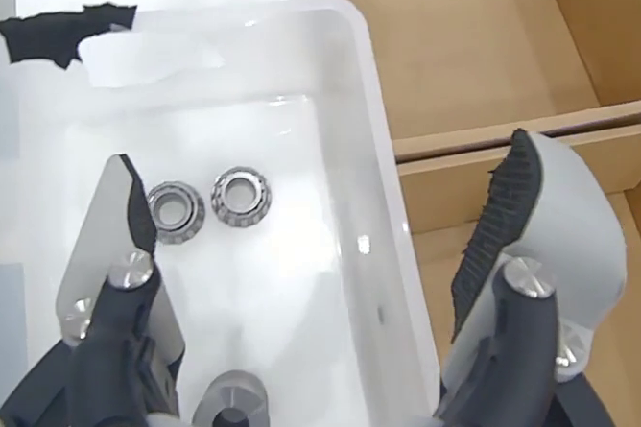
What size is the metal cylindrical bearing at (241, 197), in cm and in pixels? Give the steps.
True span ≈ 3.8 cm
Endpoints: (241, 166), (241, 226)
Apparent span = 226 − 166 = 60 px
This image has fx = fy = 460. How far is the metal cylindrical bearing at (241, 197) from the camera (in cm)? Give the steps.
Depth = focal length × true span / apparent span = 460 × 3.8 / 60 = 29.1 cm
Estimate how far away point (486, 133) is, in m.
0.252
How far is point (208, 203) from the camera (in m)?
0.298
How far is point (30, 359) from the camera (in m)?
0.265
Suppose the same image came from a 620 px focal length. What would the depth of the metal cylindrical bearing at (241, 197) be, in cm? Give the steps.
Depth = focal length × true span / apparent span = 620 × 3.8 / 60 = 39.3 cm
